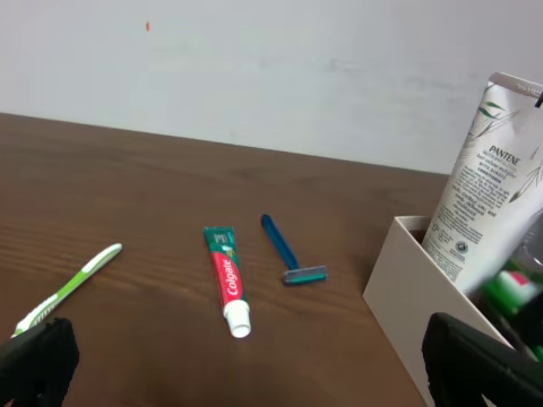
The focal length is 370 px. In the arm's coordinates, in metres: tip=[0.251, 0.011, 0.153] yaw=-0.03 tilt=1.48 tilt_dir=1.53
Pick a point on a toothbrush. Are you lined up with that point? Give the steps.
Toothbrush: pixel (109, 253)
Where the gripper would land, going straight down: below the picture
Offset right in the picture ≈ -0.106 m
Offset up in the picture ≈ 0.211 m
Picture right, in the arm's axes = (cos(yaw), sin(yaw)) = (cos(-0.03), sin(-0.03)) = (1.000, -0.030)
Picture up, in the arm's axes = (-sin(yaw), cos(yaw)) = (0.030, 1.000)
Move = offset right · picture right + offset up · picture up = -0.106 · (1.000, -0.030) + 0.211 · (0.030, 1.000) = (-0.100, 0.214) m
Target = tip + move = (0.251, 0.011) + (-0.100, 0.214) = (0.151, 0.225) m
Length of the move = √((-0.100)² + 0.214²) = 0.236 m
Lined up (within 0.02 m)? 0.236 ≥ 0.02, so no
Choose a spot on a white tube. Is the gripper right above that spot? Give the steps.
White tube: pixel (528, 141)
Where the gripper would land, going straight down: below the picture
Offset right in the picture ≈ 0.166 m
Offset up in the picture ≈ 0.135 m
Picture right, in the arm's axes = (cos(yaw), sin(yaw)) = (cos(-0.03), sin(-0.03)) = (1.000, -0.030)
Picture up, in the arm's axes = (-sin(yaw), cos(yaw)) = (0.030, 1.000)
Move = offset right · picture right + offset up · picture up = 0.166 · (1.000, -0.030) + 0.135 · (0.030, 1.000) = (0.170, 0.130) m
Target = tip + move = (0.251, 0.011) + (0.170, 0.130) = (0.421, 0.141) m
Length of the move = √(0.170² + 0.130²) = 0.214 m
Lined up (within 0.02 m)? 0.214 ≥ 0.02, so no
